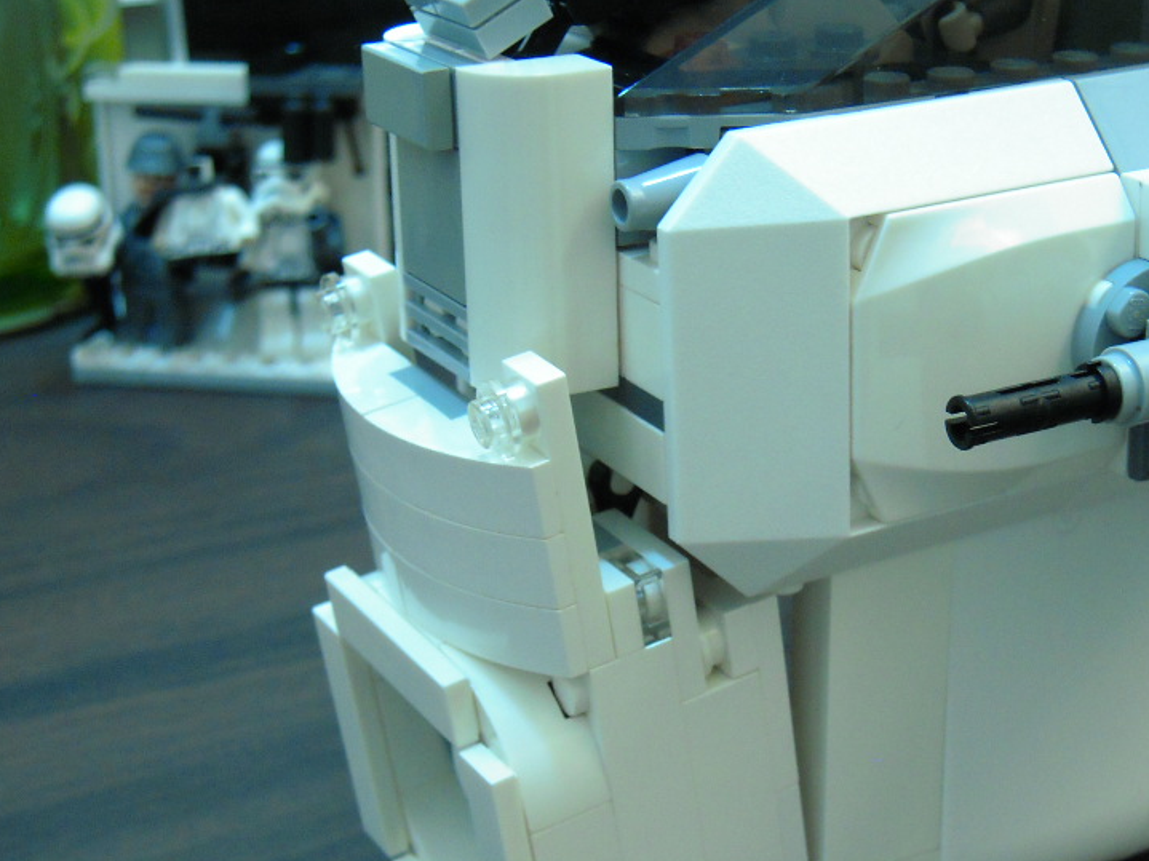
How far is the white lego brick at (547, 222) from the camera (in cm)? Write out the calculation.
Edge pixels: (564, 57), (573, 392)
True size ~ 3.3 cm
Size in the image = sqrt((573 - 564)**2 + (392 - 57)**2) = 335 px
Focal length ~ 2360 px
Distance from the camera = focal length * true size / size in the image = 2360 * 3.3 / 335 = 23.2 cm
